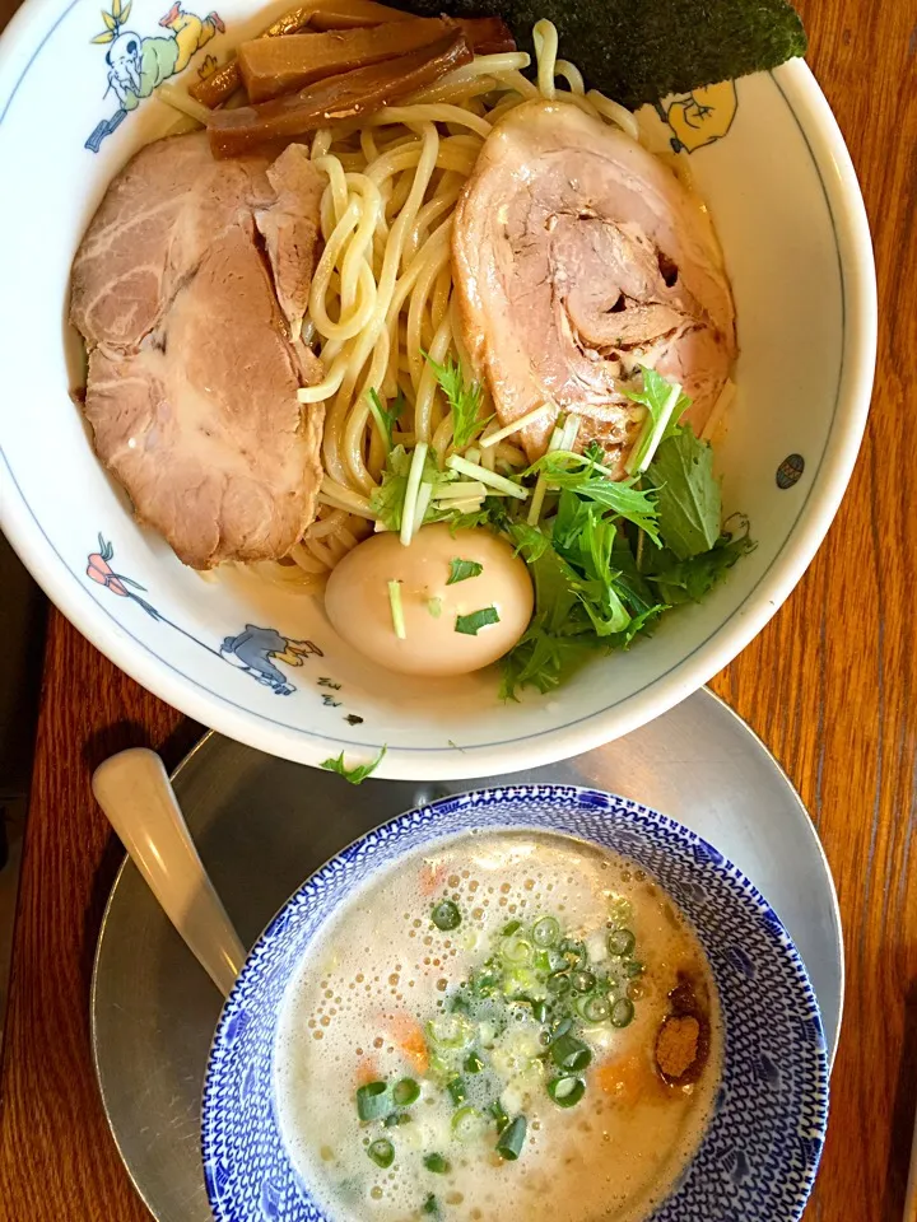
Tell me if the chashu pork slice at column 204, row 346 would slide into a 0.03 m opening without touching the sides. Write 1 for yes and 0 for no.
0
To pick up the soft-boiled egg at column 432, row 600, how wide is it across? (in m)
about 0.039 m
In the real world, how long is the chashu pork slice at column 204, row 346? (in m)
about 0.111 m
